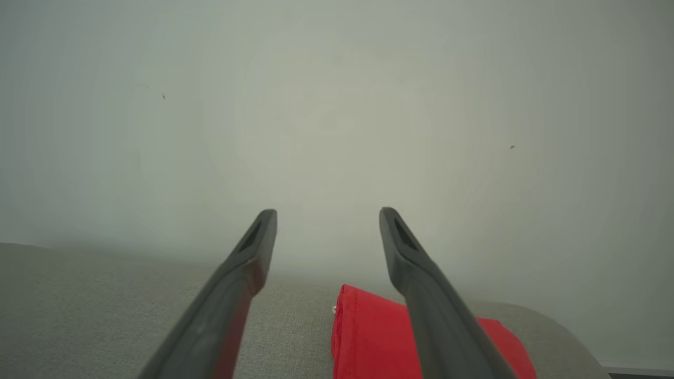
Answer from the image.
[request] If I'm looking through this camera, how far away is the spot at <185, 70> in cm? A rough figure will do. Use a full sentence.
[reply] The spot at <185, 70> appears at a camera distance of 37 centimeters.
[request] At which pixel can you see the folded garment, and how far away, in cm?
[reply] <368, 337>, 23 centimeters
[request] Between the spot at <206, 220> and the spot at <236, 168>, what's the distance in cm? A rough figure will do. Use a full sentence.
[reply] From the spot at <206, 220> to the spot at <236, 168> it is 12 centimeters.
